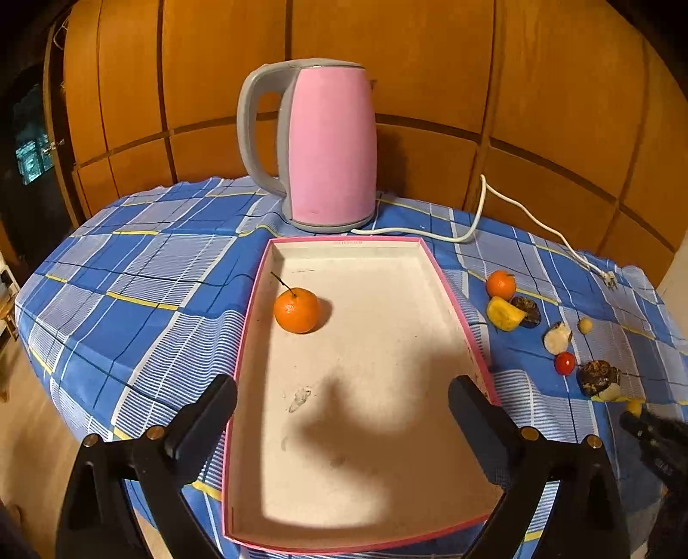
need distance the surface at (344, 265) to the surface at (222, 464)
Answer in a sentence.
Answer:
That's roughly 9.6 inches.
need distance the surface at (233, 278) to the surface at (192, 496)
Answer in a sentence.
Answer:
That's roughly 8.6 inches.
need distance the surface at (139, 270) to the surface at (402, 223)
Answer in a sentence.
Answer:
That's roughly 16.2 inches.
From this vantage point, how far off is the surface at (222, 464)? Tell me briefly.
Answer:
About 5.2 inches.
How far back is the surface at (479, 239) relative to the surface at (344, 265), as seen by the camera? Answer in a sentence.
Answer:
It's 3.1 inches deeper.
